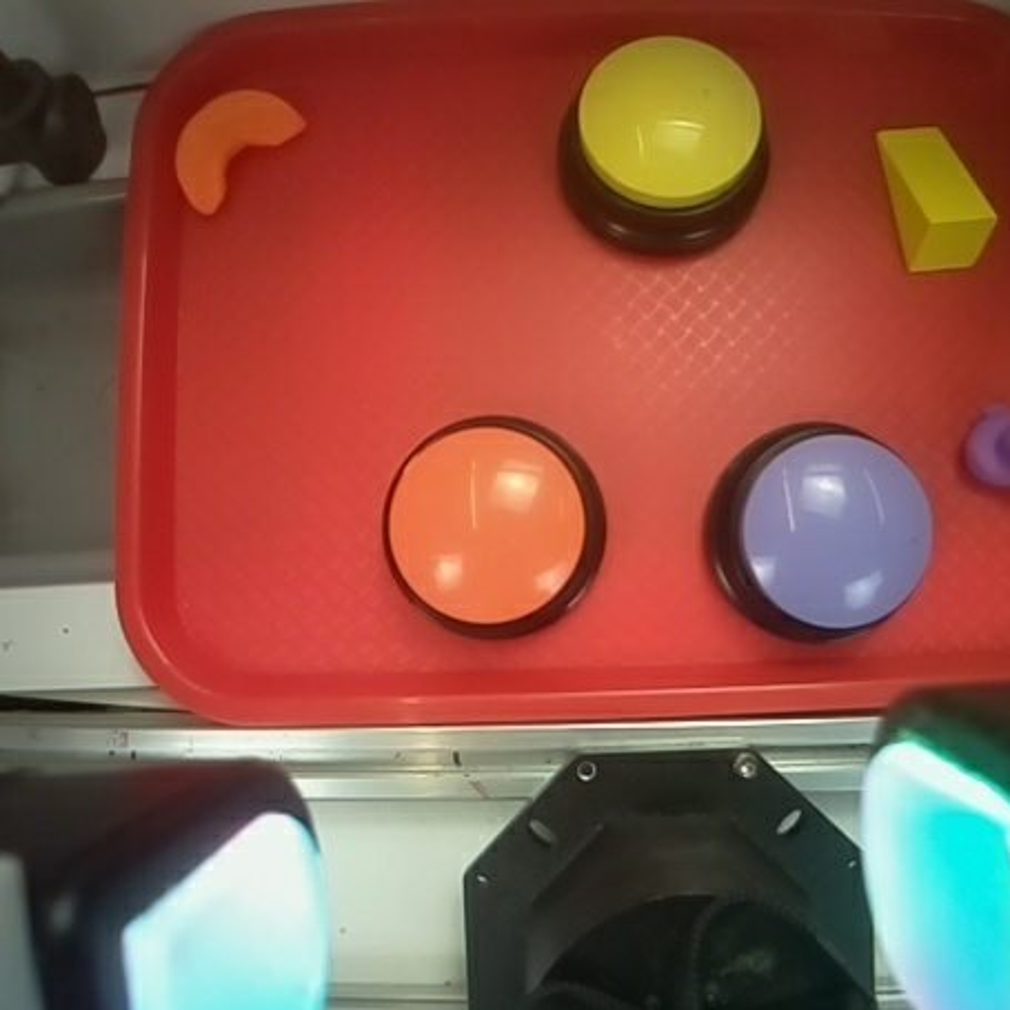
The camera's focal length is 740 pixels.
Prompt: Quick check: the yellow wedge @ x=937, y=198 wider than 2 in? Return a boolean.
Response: false

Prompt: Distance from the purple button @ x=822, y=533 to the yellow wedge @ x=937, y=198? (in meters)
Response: It's about 0.15 m.

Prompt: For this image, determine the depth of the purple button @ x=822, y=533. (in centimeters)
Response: About 27 cm from the camera.

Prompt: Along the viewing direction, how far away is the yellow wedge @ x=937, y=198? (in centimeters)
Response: Looks like 29 cm.

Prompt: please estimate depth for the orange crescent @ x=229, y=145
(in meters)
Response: 0.31 m or so.

